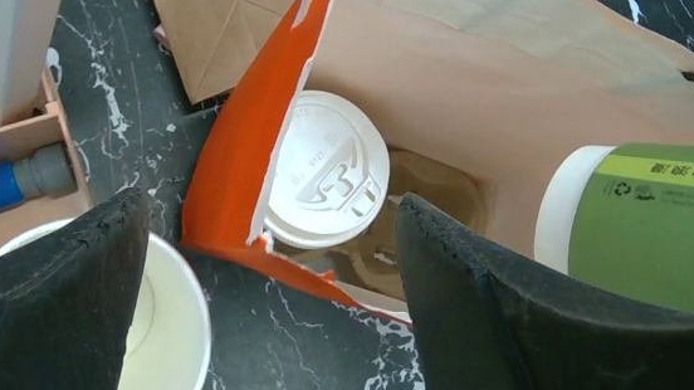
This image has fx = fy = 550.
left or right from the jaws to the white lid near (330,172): right
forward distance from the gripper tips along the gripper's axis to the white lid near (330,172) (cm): 9.7
